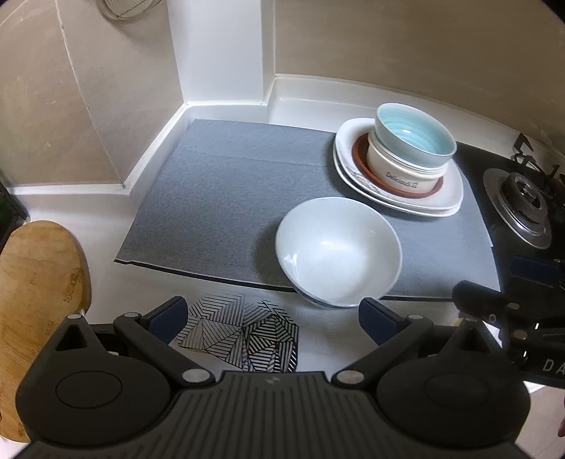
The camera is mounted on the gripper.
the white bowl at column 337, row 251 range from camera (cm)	27
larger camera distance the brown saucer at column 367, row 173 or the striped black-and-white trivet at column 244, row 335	brown saucer
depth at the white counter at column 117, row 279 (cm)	26
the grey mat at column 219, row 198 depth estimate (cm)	33
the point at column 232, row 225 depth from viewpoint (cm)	31
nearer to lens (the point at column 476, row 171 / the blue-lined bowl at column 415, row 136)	blue-lined bowl at column 415, row 136
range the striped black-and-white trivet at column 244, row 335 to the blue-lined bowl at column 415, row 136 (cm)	36
